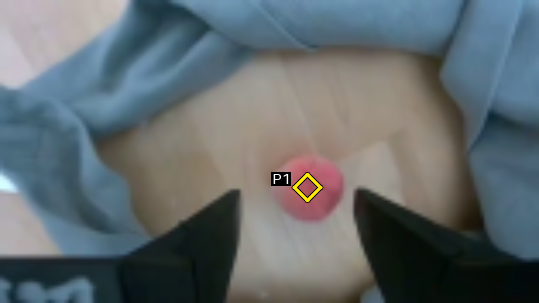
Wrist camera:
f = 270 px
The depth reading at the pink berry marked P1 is 10.9 centimetres.
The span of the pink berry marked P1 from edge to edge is 2.7 centimetres.
